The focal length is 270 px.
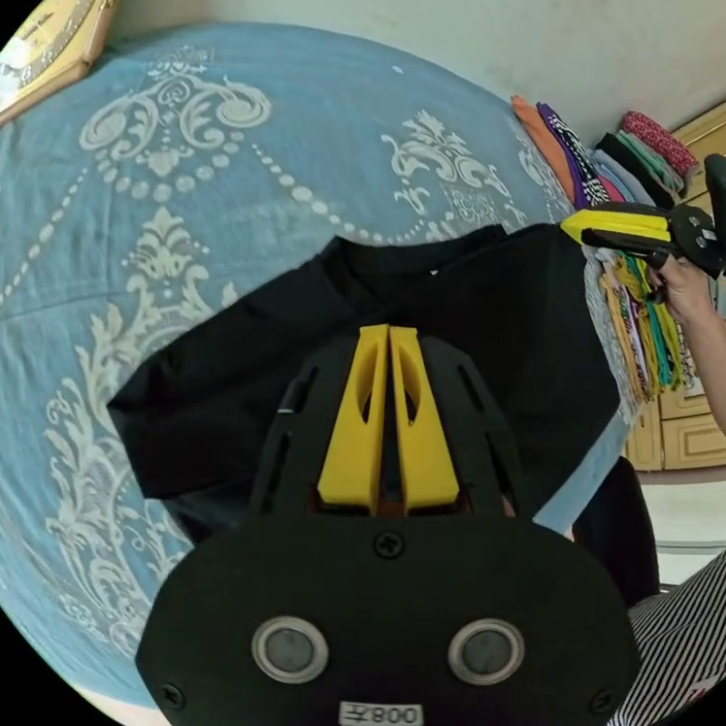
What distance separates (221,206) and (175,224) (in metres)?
0.063

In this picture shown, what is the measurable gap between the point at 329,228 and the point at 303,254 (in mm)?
56

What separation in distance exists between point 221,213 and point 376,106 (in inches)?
15.87

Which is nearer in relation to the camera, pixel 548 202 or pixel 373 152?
pixel 373 152

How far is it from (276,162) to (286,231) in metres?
0.122

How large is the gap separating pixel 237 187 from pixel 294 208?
8.4 cm

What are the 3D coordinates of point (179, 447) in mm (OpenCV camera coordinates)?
(-175, 83, 222)

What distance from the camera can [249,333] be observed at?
0.268 metres

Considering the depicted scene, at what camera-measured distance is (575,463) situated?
0.442 metres

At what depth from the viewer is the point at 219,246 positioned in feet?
0.911

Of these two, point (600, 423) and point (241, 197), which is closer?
point (241, 197)

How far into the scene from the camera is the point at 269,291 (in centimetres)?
28.2

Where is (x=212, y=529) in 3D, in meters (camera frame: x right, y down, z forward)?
(-0.148, 0.163, 0.216)

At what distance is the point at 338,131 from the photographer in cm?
35.6

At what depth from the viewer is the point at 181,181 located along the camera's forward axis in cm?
26.1

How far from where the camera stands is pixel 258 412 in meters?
0.258

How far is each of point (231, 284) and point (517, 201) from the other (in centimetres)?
67.1

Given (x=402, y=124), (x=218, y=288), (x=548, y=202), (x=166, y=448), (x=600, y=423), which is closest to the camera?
(x=166, y=448)

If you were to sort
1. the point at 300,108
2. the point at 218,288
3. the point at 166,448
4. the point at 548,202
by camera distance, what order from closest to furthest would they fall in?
the point at 166,448 < the point at 218,288 < the point at 300,108 < the point at 548,202

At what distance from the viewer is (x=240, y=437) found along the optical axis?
24.8 centimetres

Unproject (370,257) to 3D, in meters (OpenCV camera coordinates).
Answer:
(0.008, -0.138, 0.341)

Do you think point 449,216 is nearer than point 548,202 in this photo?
Yes

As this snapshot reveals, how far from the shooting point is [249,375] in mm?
262
